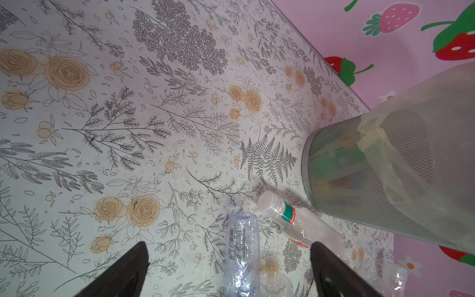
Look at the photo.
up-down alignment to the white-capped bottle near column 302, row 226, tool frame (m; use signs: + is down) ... +0.157
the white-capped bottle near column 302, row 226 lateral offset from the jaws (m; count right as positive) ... +0.128
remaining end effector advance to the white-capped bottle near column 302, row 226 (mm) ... 151
